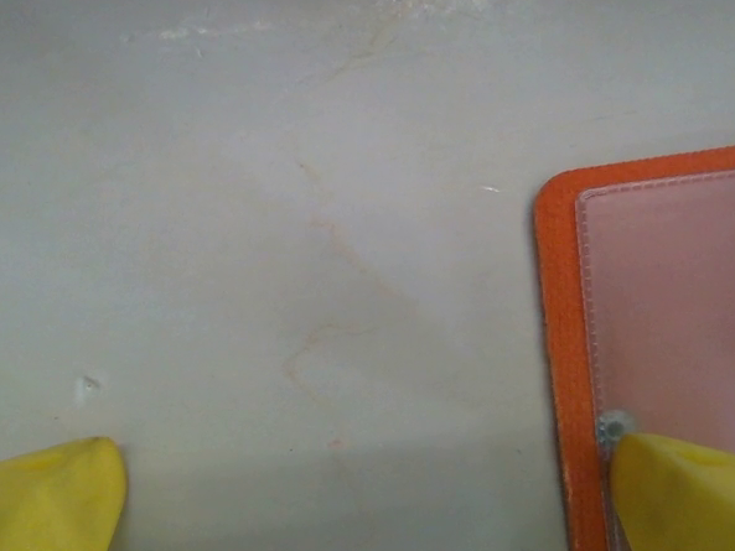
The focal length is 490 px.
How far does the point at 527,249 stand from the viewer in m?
0.098

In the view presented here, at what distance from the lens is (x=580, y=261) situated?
9.8 centimetres

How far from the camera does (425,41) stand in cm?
9.7

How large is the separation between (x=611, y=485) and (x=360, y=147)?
82mm

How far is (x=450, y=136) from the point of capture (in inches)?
3.82

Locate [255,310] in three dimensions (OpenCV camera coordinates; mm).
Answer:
(-22, 7, 95)

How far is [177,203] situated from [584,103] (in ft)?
0.273

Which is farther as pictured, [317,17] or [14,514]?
[317,17]

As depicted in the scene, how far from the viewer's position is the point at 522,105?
0.321ft

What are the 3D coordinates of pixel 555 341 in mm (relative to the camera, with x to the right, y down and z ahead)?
(37, 13, 97)

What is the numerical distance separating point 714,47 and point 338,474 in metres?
0.115

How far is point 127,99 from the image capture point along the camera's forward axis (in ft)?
0.309

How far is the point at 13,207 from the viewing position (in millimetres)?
93

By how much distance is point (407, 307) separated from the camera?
97 millimetres

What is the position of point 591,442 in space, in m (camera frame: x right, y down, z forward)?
(0.045, 0.034, 0.098)

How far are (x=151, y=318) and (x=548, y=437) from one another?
8.3 centimetres

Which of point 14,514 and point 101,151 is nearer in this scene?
point 14,514

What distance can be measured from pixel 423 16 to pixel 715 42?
0.195 ft

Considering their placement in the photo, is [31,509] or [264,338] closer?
[31,509]

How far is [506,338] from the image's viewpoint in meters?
0.098

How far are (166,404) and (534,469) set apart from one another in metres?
0.075
